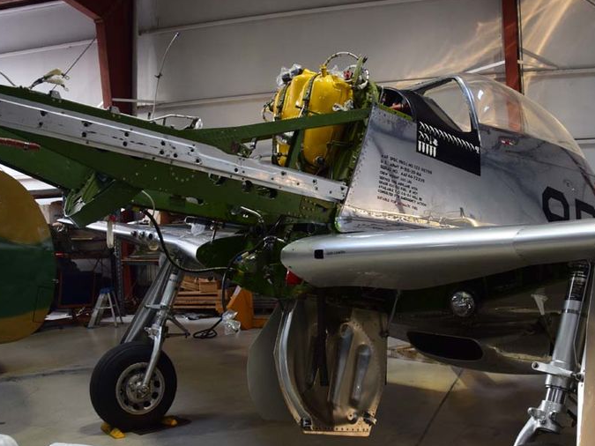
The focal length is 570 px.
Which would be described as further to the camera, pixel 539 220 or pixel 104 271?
pixel 104 271

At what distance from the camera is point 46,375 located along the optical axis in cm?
629

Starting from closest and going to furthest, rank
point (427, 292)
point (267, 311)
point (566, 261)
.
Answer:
point (566, 261) < point (427, 292) < point (267, 311)

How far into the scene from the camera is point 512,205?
10.2 feet

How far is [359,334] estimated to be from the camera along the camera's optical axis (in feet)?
10.6

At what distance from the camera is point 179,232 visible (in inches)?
188

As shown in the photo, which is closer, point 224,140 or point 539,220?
point 224,140

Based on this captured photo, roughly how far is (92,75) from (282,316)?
1071 cm

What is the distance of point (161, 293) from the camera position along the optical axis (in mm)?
4529

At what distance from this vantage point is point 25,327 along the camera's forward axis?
519 centimetres

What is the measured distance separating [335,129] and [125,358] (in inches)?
93.6

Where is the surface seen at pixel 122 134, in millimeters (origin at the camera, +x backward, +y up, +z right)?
(-2305, 341, -673)

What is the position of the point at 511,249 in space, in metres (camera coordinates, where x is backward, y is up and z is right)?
(-1.97, -0.10, 0.77)

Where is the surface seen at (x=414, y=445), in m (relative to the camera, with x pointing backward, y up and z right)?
(-3.75, -1.51, 0.79)

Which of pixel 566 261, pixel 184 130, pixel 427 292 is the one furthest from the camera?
pixel 427 292

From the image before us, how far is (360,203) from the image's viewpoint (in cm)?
281

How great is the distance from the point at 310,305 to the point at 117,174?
1384 mm

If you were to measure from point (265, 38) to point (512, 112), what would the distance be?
27.6 ft

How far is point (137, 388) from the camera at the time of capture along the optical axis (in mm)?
4247

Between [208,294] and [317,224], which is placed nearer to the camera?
[317,224]

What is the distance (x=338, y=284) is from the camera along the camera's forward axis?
265 centimetres

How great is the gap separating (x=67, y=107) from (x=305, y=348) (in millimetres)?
1722

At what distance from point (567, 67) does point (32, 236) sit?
8281 mm
